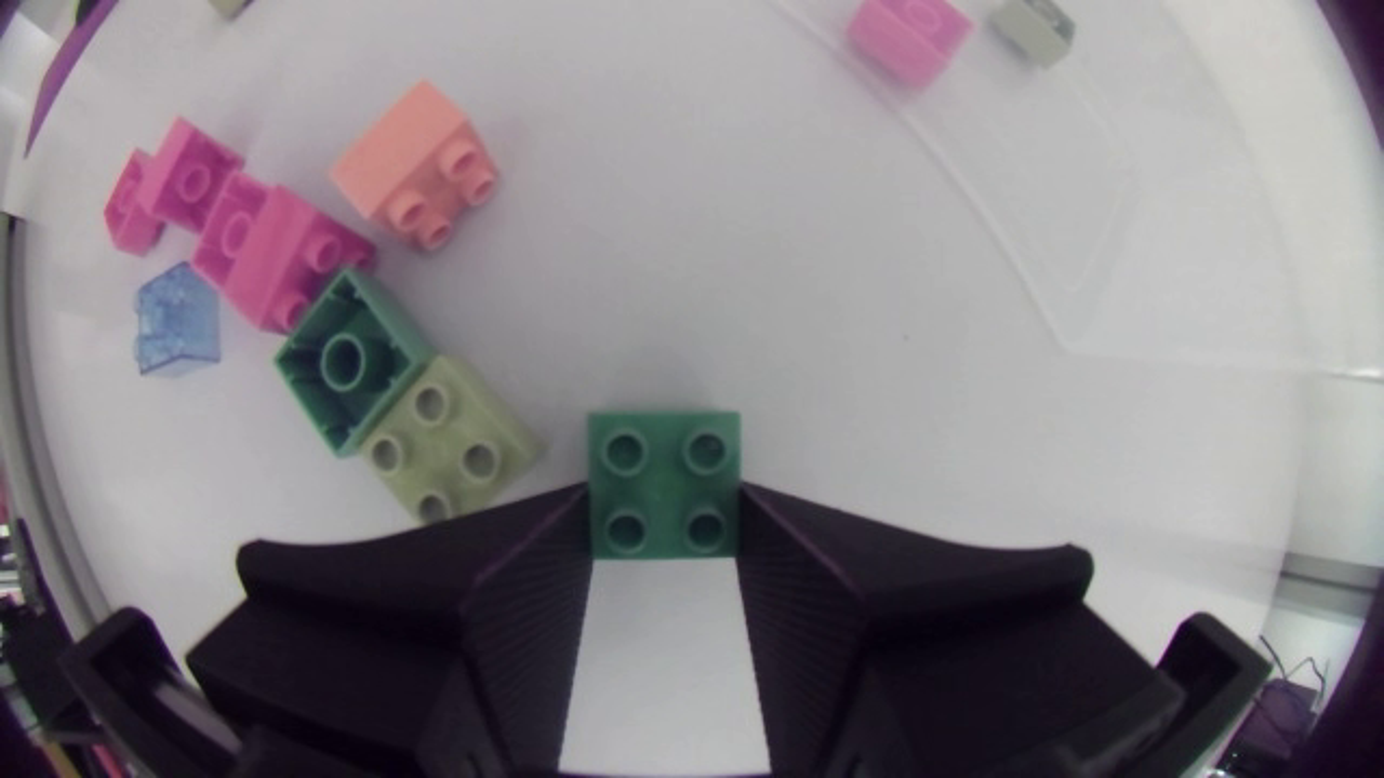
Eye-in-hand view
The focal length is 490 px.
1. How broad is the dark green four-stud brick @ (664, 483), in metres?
Around 0.031 metres, I'd say.
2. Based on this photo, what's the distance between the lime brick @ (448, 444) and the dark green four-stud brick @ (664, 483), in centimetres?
Looks like 4.6 centimetres.
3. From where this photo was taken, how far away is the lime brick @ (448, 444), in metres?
It's roughly 0.096 metres from the lens.
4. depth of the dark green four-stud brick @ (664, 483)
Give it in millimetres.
I'd estimate 98 millimetres.
